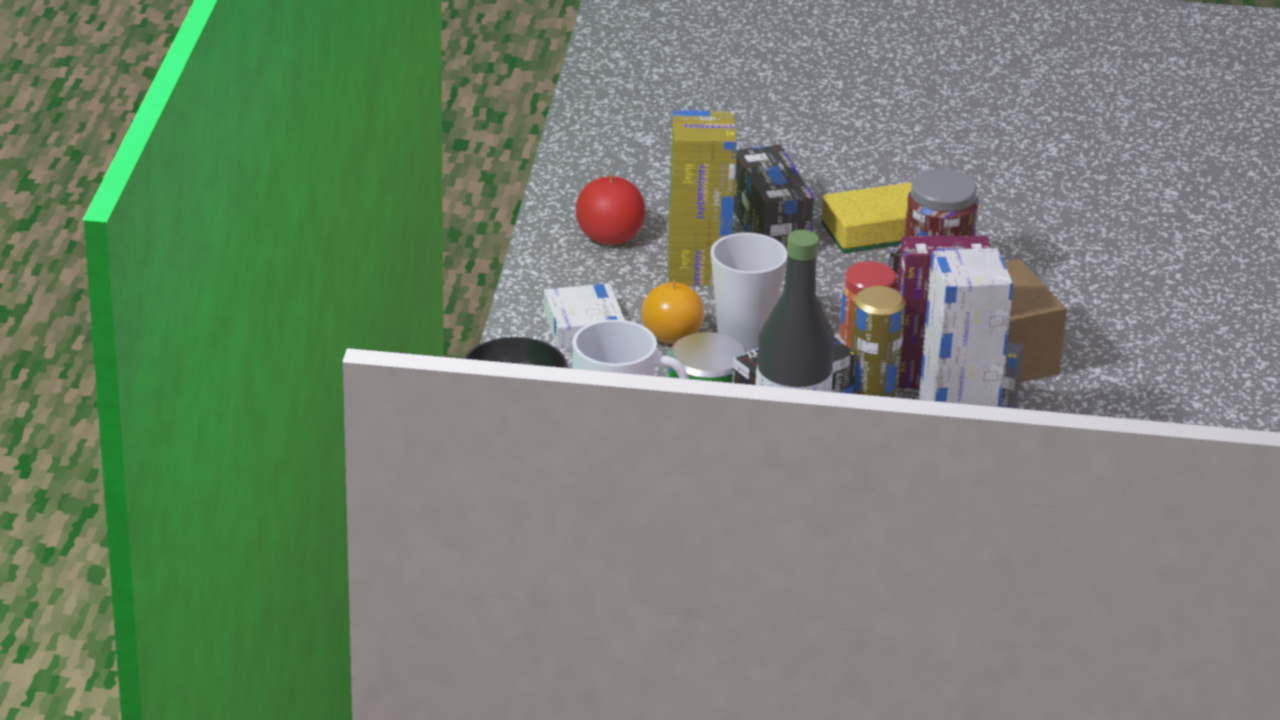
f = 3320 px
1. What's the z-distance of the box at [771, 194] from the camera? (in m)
3.8 metres
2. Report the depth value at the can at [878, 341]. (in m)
3.5 metres
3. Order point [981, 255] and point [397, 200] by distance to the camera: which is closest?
point [981, 255]
